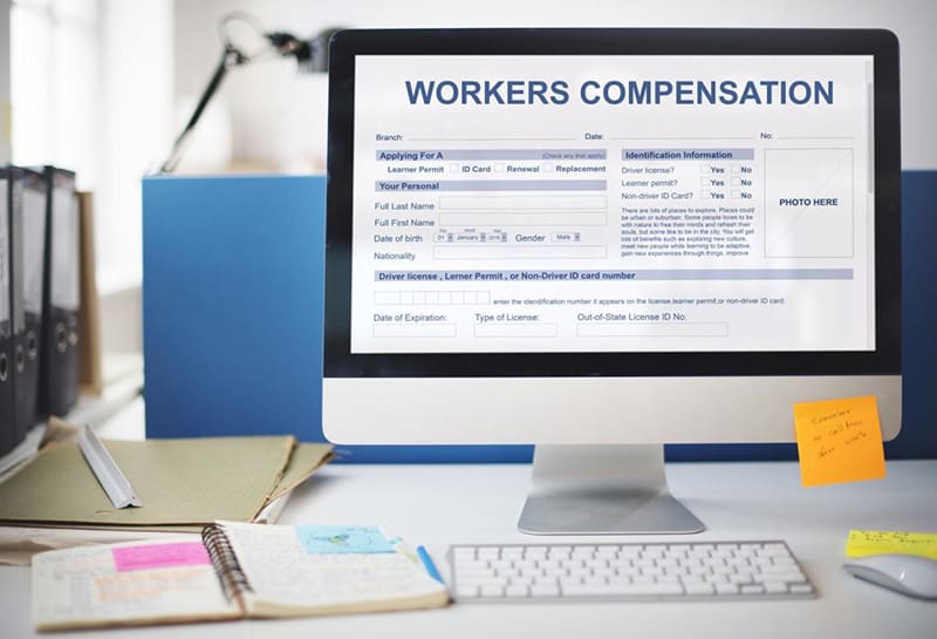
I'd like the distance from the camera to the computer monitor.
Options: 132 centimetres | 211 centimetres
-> 132 centimetres
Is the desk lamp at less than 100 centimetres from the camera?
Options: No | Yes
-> No
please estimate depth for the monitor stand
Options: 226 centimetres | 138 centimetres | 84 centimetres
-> 138 centimetres
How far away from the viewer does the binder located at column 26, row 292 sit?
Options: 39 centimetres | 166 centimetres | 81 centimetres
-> 166 centimetres
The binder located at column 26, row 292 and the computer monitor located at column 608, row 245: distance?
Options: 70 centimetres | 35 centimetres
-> 70 centimetres
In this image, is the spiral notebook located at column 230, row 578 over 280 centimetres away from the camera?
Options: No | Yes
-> No
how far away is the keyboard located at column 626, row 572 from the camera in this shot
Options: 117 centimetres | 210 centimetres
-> 117 centimetres
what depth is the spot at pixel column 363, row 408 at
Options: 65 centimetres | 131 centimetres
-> 131 centimetres
